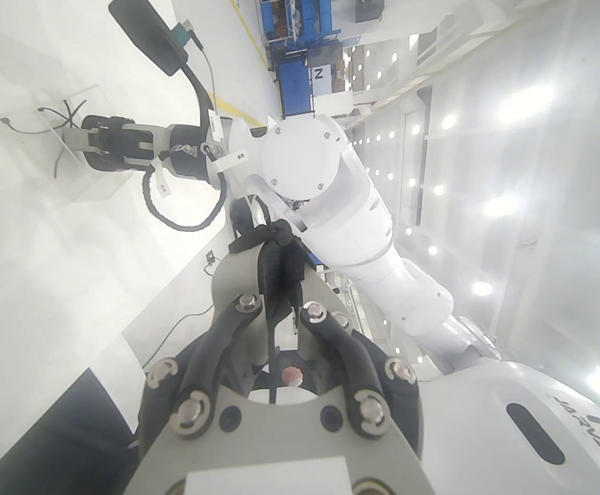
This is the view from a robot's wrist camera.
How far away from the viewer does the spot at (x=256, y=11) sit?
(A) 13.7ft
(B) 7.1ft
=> A
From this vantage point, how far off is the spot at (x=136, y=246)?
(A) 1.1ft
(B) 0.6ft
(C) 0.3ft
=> A
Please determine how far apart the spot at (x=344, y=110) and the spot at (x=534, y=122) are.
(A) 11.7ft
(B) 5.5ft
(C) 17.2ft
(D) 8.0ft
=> A
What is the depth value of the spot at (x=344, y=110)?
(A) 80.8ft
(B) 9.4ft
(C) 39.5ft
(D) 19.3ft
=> D
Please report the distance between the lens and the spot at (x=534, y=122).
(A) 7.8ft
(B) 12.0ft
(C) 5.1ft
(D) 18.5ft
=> B
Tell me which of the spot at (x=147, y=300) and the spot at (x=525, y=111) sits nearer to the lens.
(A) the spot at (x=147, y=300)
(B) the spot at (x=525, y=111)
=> A
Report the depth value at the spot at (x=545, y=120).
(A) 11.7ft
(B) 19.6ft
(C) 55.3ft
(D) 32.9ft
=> A
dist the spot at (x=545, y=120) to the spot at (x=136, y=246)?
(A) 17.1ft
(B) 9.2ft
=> A
